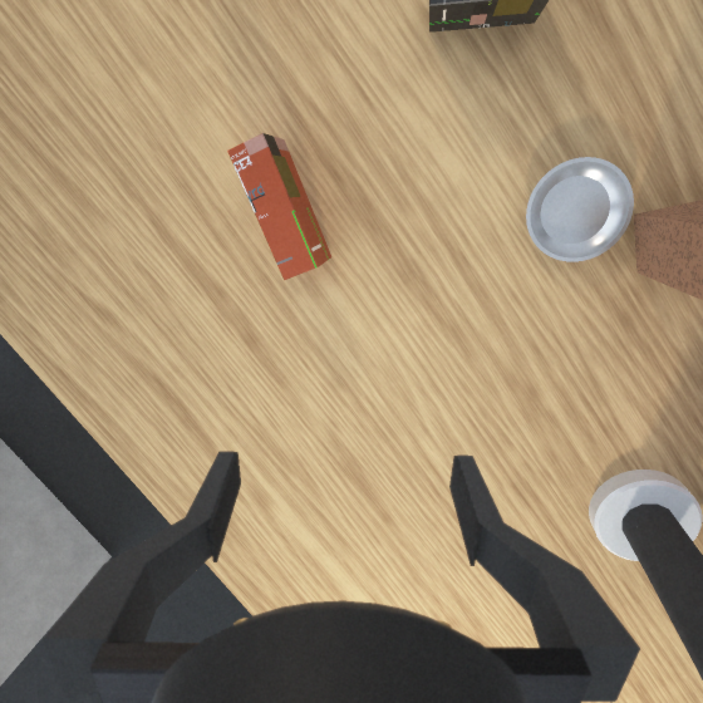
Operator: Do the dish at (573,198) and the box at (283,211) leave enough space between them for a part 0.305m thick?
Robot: Nope
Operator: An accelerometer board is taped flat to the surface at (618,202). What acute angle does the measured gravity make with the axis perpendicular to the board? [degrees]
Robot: 41°
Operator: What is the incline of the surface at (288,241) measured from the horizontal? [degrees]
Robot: 0°
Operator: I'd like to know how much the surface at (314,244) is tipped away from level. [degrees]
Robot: 89°
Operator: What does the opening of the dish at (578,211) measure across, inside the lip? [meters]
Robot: 0.071m
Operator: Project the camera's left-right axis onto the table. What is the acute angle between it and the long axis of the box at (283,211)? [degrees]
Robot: 68°
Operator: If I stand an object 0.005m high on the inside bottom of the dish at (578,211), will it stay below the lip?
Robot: Yep
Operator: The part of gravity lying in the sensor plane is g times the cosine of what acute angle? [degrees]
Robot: 69°
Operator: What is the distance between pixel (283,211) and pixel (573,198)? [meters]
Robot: 0.225m
